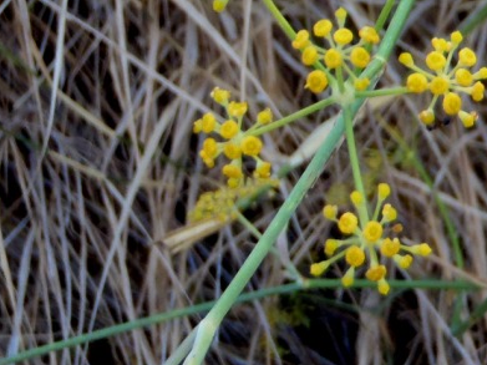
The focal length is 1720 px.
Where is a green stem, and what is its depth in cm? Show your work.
Location: (353, 152)
Edge pixels: (345, 105), (364, 224)
Size in pixels = √((364 − 345)² + (224 − 105)²) = 121 px
Actual size ≈ 1.8 cm
Depth = focal length × actual size / size in pixels = 1720 × 1.8 / 121 = 25.6 cm
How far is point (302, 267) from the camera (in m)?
0.377
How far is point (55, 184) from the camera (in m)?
0.383
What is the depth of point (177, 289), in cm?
37.4
